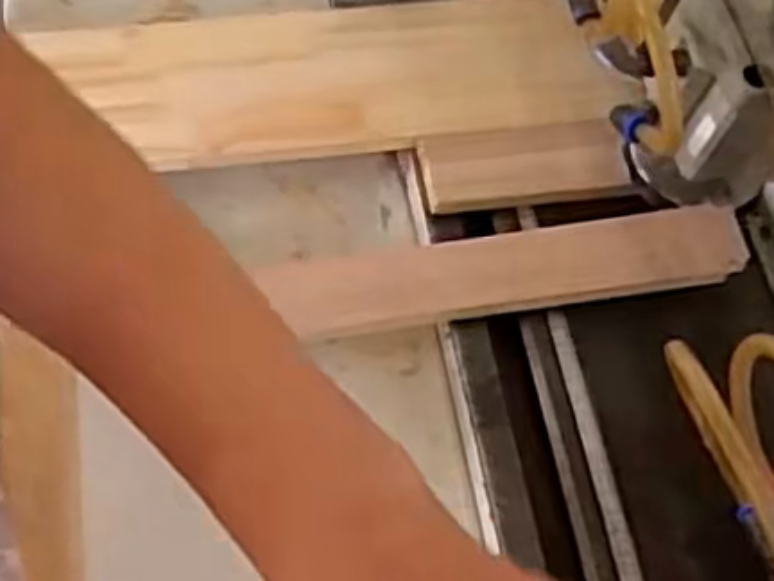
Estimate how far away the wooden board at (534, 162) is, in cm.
60.3
